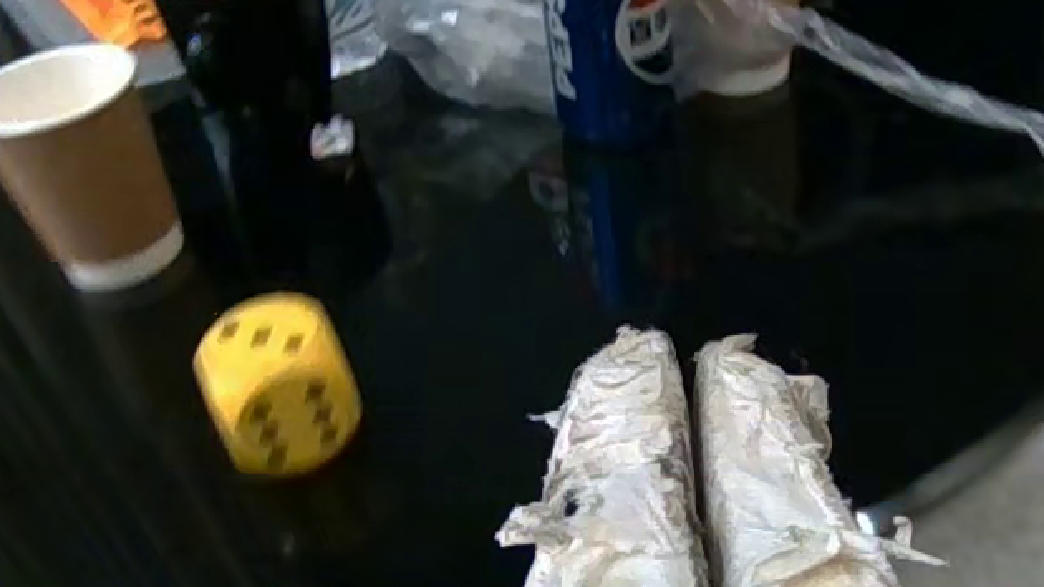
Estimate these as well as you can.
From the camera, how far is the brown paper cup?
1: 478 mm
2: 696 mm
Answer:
1
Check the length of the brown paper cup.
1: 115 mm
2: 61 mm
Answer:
1
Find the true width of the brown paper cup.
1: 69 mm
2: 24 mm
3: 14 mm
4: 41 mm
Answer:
1
